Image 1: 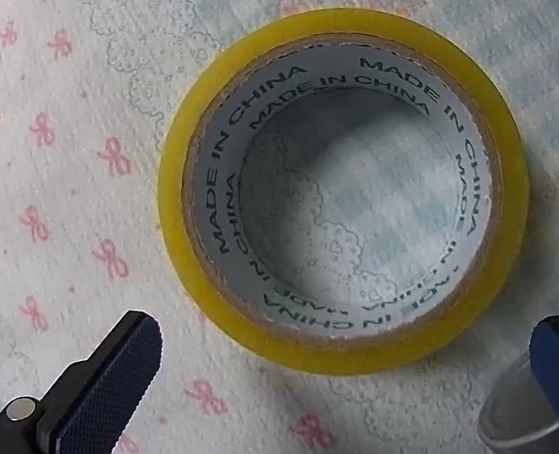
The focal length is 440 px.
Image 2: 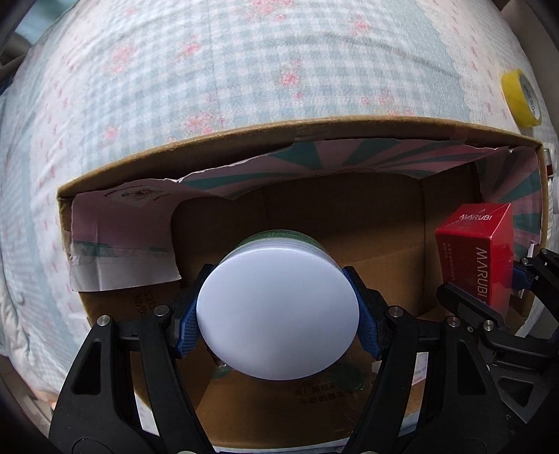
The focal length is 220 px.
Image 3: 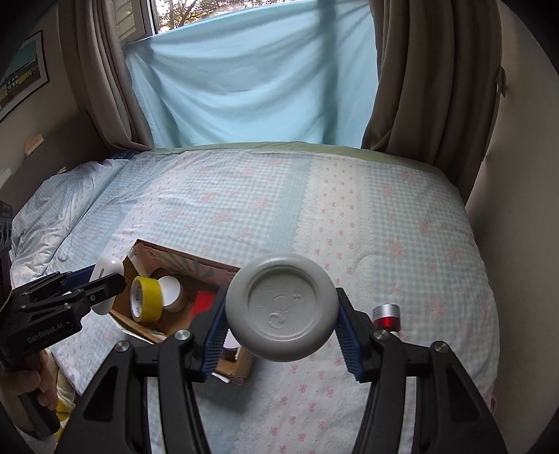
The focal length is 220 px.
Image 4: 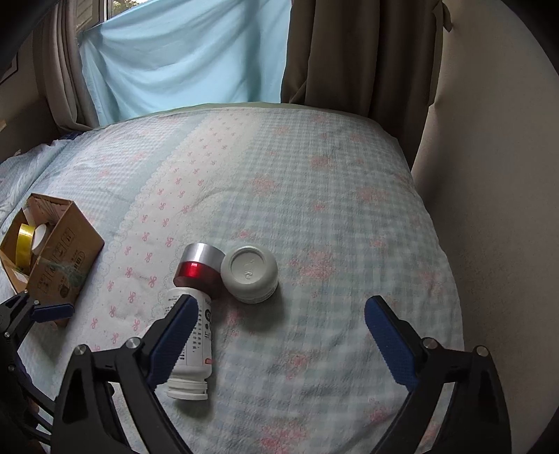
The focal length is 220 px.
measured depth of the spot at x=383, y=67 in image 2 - 5.6 in
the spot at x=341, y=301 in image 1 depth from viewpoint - 5.6 in
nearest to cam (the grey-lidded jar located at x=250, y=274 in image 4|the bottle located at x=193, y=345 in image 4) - The bottle
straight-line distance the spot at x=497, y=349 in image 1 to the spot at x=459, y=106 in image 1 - 3.4 in
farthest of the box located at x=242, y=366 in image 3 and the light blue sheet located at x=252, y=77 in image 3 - The light blue sheet
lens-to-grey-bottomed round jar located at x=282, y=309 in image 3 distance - 3.5 in
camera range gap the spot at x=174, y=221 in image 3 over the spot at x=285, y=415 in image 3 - 11.9 in
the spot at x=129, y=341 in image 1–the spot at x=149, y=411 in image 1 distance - 2.7 in
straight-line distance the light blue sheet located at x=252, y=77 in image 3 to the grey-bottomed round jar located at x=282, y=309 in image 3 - 39.3 in
